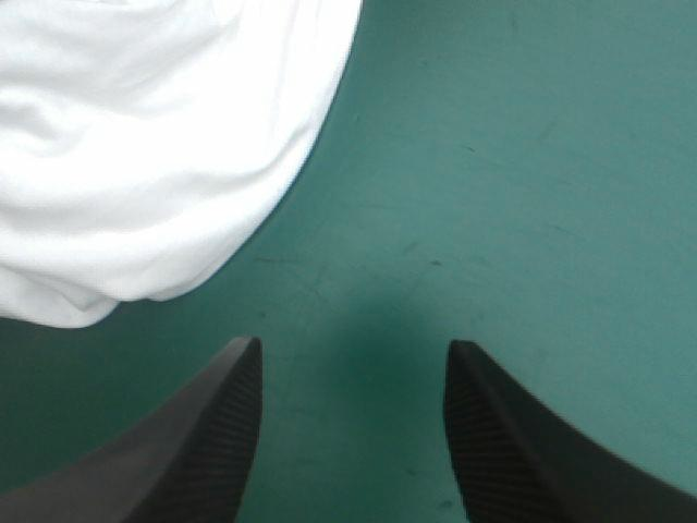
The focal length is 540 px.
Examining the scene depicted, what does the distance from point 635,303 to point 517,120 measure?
0.317ft

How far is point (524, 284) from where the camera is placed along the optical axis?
0.242 metres

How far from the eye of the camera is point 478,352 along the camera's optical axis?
0.112m

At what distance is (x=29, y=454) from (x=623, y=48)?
1.081ft

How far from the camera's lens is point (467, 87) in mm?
257

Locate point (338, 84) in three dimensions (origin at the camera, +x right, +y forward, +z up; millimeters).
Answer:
(-5, 260, 73)

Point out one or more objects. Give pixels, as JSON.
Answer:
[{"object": "T-shirt", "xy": [143, 143]}]

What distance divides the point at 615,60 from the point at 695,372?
0.144m

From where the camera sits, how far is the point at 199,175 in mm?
247

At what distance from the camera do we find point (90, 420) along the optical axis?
0.244 meters

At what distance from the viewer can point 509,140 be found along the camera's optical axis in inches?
9.92

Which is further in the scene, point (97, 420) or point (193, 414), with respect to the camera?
point (97, 420)

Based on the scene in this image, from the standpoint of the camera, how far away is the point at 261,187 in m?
0.245

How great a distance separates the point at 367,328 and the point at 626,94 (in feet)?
0.530

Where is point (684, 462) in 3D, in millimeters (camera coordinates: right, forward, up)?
(140, 225, -94)

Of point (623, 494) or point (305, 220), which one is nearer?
point (623, 494)

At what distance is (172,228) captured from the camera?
242 mm
